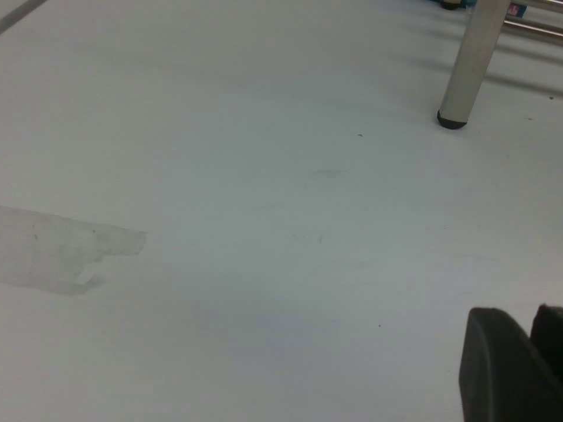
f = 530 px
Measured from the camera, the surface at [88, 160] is 12.3 in away.
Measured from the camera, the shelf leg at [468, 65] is 13.6 in away.
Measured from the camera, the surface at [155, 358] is 8.9 in away.
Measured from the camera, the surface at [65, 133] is 12.9 in away.
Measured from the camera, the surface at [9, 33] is 15.9 in away.
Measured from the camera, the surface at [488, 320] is 4.0 in away.
